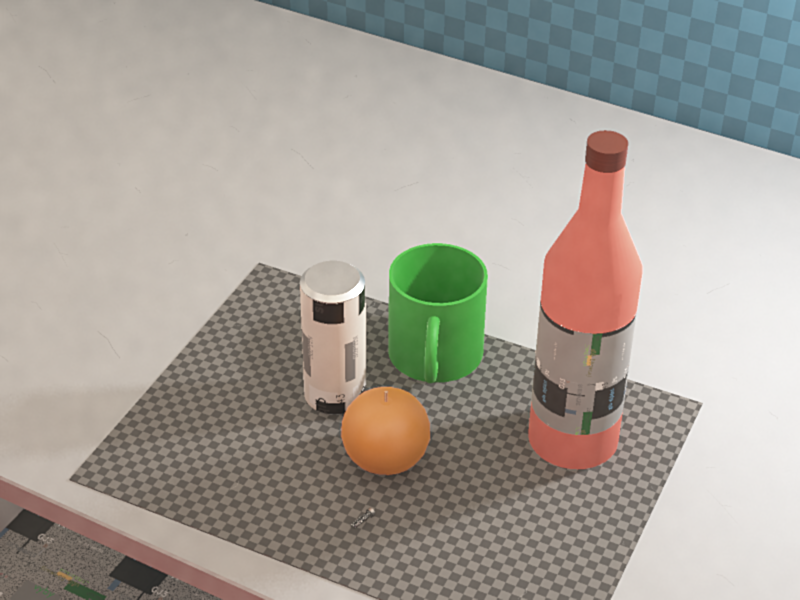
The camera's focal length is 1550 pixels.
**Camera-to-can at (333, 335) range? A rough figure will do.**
around 1.3 m

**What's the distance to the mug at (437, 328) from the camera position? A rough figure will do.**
around 1.3 m

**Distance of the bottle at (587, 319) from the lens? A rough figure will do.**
around 1.2 m

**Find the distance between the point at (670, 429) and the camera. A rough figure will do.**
around 1.3 m

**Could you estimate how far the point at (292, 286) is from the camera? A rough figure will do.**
around 1.5 m

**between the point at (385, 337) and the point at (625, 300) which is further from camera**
the point at (385, 337)

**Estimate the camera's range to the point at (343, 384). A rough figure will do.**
around 1.3 m

